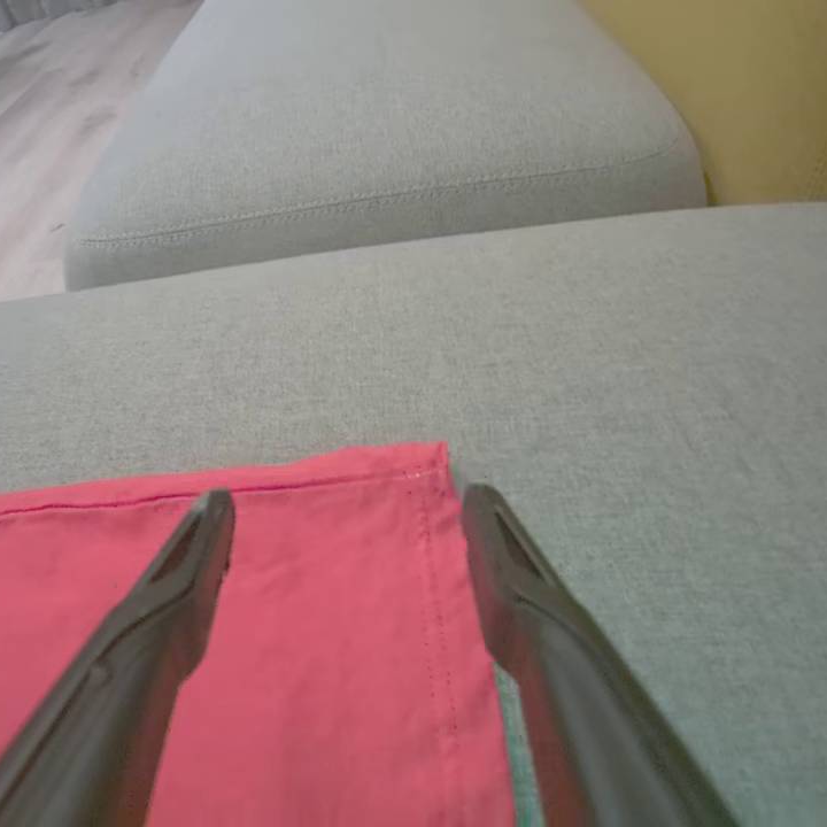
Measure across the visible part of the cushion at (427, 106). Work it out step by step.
Real span ≈ 49.2 cm
Opposite edges: (108, 149), (647, 77)
Span in the image = √((647 − 108)² + (149 − 77)²) = 544 px
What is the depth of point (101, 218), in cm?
47.3
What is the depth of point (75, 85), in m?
1.991
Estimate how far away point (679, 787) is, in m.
0.056
